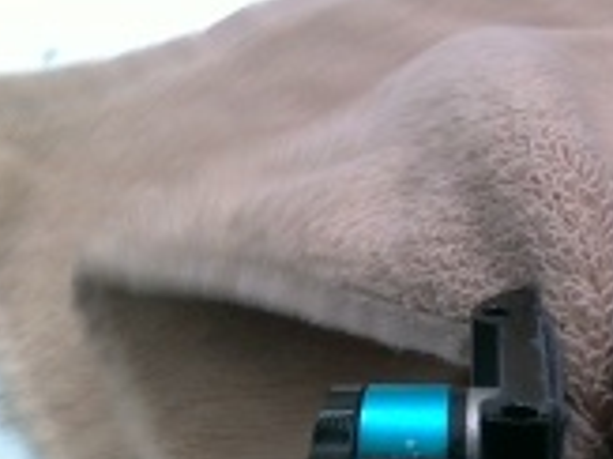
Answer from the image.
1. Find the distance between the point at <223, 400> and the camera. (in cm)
The camera is 20 cm from the point at <223, 400>.
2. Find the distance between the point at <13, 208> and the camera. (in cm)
The camera is 28 cm from the point at <13, 208>.
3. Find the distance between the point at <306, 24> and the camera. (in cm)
The camera is 32 cm from the point at <306, 24>.
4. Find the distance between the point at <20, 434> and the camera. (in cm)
The camera is 23 cm from the point at <20, 434>.
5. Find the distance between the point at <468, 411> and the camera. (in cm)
The camera is 8 cm from the point at <468, 411>.
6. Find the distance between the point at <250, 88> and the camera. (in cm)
The camera is 30 cm from the point at <250, 88>.
